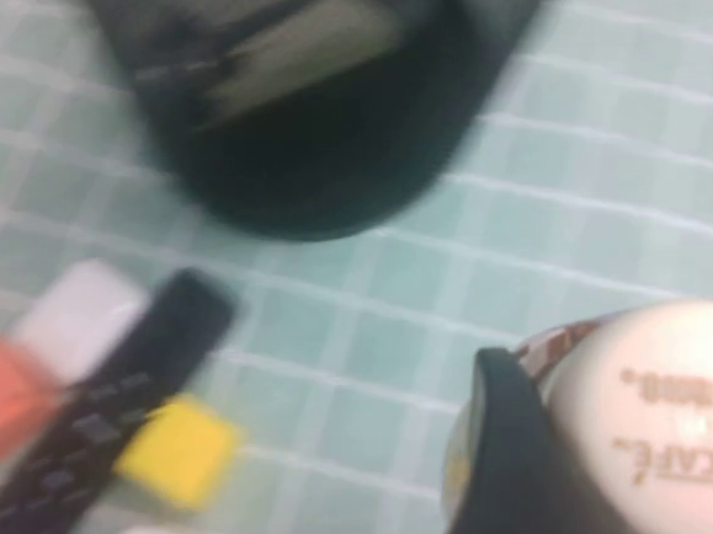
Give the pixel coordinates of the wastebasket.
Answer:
[313,160]

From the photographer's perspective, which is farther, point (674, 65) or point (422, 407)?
point (674, 65)

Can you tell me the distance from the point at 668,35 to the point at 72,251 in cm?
41.1

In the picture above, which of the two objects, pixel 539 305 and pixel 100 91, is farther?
pixel 100 91

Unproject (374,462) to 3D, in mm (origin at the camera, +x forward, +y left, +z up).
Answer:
(382, -9, -100)

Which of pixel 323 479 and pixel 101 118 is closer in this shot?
pixel 323 479

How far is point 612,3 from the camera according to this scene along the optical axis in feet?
1.701

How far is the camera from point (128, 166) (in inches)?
18.37

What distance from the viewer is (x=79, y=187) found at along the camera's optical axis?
45.9cm

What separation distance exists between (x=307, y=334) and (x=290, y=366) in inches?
0.82

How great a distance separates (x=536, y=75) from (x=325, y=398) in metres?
0.258

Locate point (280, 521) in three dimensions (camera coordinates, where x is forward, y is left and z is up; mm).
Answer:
(365, 37, -124)

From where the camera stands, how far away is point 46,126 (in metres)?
0.483

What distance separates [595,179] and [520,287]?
9.5 cm

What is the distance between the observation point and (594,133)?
1.587 feet

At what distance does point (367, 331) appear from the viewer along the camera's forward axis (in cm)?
41.7

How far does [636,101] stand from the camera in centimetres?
49.3

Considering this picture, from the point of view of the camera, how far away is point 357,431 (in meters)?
0.390
